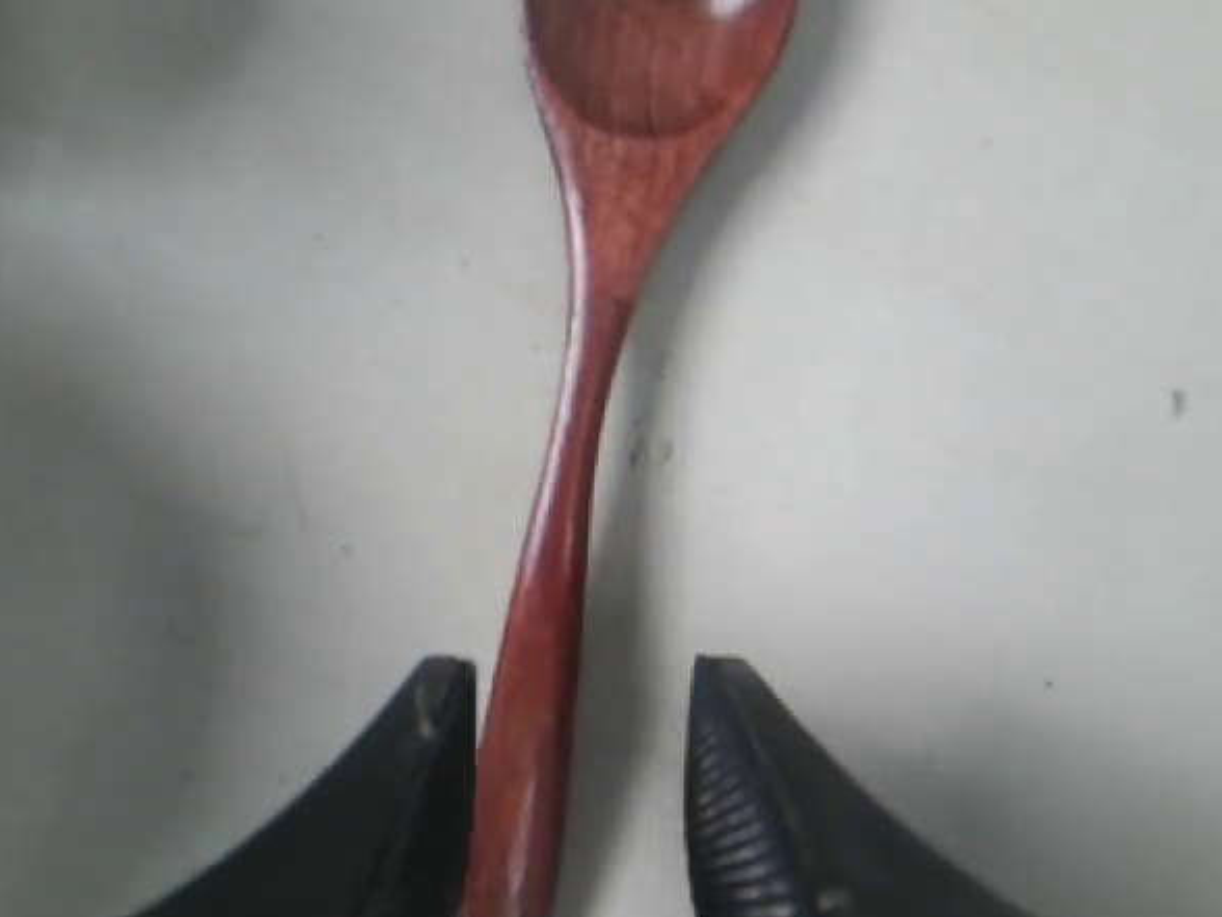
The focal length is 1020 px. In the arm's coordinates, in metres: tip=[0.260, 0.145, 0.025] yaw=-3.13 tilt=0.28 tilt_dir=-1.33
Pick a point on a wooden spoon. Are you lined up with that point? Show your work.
Wooden spoon: pixel (643, 82)
Going straight down, the gripper lands at: (599, 644)
Offset right in the picture ≈ 0.005 m
Offset up in the picture ≈ 0.082 m
Picture right, in the arm's axes = (cos(yaw), sin(yaw)) = (cos(-3.13), sin(-3.13)) = (-1.000, -0.012)
Picture up, in the arm's axes = (-sin(yaw), cos(yaw)) = (0.012, -1.000)
Move = offset right * picture right + offset up * picture up = 0.005 * (-1.000, -0.012) + 0.082 * (0.012, -1.000) = (-0.004, -0.082) m
New position = tip + move = (0.260, 0.145) + (-0.004, -0.082) = (0.256, 0.063) m
Length of the move = sqrt((-0.004)^2 + (-0.082)^2) = 0.082 m
Lined up (within 0.02 m)? 0.082 >= 0.02, so no
